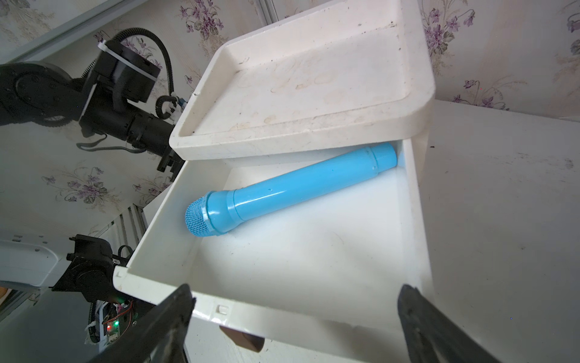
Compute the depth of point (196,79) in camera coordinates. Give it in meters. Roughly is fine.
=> 0.66
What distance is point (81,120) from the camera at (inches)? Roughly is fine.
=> 11
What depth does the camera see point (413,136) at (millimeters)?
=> 152
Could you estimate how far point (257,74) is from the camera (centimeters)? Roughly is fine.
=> 29
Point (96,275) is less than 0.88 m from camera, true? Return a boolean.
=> true
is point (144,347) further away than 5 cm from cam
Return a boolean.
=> true
